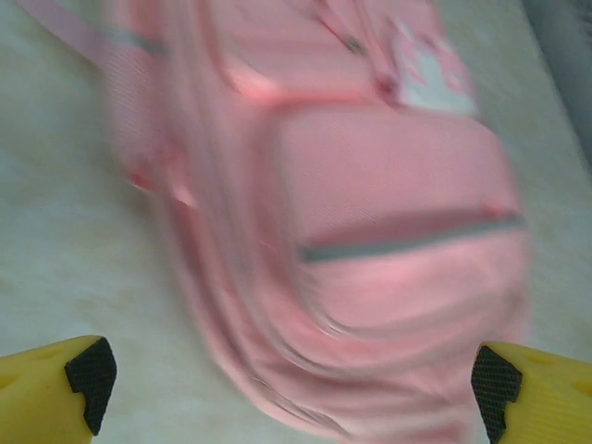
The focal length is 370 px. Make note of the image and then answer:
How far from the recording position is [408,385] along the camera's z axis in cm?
25.1

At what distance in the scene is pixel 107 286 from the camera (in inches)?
10.92

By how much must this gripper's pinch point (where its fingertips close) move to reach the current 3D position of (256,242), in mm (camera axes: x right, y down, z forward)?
(-20, -24, 119)

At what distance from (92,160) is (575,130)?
0.804 m

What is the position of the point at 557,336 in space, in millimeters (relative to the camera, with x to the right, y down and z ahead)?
(338, 140, 454)

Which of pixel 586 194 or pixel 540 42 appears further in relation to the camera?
pixel 540 42

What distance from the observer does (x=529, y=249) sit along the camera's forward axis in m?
0.480

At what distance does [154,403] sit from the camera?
267mm

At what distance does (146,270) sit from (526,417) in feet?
0.893

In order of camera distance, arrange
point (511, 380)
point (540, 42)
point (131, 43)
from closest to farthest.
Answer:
point (511, 380) < point (131, 43) < point (540, 42)

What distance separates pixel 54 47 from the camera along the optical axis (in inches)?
12.32

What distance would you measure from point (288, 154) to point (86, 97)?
210mm

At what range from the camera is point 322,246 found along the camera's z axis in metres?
0.209

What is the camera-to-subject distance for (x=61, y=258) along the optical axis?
271 mm

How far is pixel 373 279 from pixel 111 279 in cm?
19.8

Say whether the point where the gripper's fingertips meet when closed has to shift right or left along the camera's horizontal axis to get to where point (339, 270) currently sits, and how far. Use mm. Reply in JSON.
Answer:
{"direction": "right", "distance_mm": 28}

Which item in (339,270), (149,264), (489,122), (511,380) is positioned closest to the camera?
(511,380)

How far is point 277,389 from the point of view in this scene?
0.220 m

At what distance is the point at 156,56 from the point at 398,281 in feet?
0.715

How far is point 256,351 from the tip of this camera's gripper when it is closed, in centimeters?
13.4

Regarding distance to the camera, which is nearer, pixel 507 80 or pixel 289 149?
pixel 289 149

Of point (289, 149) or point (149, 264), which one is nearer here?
point (289, 149)

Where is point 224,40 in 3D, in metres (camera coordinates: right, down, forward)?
(-0.040, -0.114, 0.222)

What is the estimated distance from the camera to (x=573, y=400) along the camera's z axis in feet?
0.206

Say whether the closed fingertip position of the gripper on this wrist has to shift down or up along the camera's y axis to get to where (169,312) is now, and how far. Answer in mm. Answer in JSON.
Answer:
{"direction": "down", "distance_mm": 35}

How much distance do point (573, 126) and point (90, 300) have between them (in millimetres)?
833

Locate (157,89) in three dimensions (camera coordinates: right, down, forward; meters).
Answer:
(-0.089, -0.091, 0.243)
